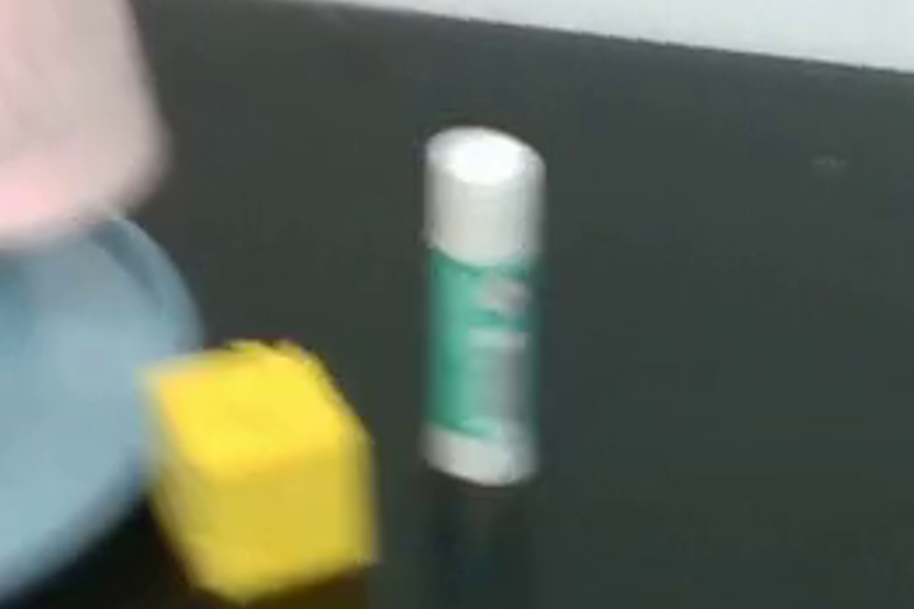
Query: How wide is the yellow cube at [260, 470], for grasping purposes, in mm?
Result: I'd estimate 39 mm.
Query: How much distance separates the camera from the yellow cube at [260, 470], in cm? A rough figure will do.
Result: That's 37 cm.
